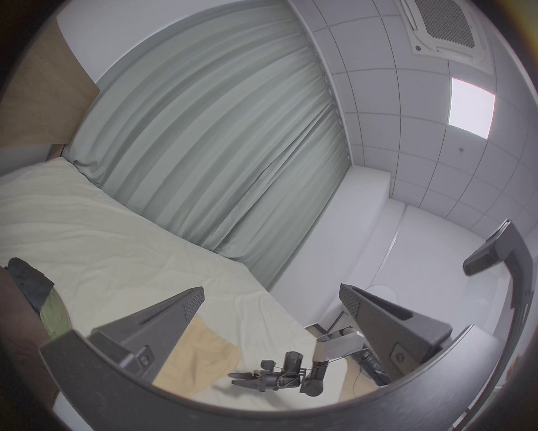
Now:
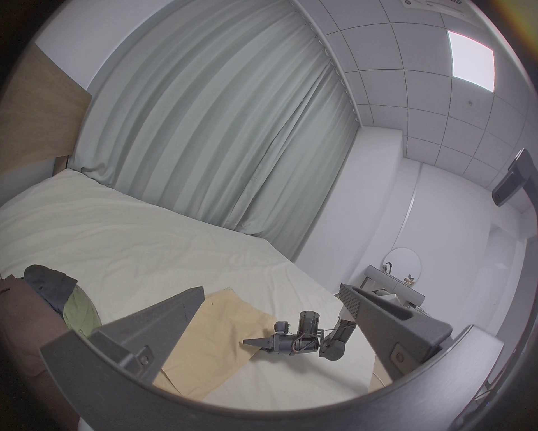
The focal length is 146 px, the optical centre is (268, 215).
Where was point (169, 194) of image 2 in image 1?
[154, 206]
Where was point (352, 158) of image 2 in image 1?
[340, 194]
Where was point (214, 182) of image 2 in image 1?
[200, 202]
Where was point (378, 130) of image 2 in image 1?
[367, 170]
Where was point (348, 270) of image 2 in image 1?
[323, 304]
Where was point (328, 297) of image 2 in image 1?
[299, 331]
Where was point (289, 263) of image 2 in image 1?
[264, 293]
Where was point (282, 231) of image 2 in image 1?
[262, 258]
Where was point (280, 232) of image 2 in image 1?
[259, 258]
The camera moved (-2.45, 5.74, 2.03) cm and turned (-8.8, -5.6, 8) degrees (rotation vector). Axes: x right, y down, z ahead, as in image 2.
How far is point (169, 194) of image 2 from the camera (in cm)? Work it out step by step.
Same point in image 1: (154, 206)
Lens distortion: too large to triangulate
Depth by eye ≈ 98.3 cm
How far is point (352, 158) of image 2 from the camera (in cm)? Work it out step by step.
Same point in image 1: (340, 194)
Lens distortion: too large to triangulate
Depth by eye ≈ 218.3 cm
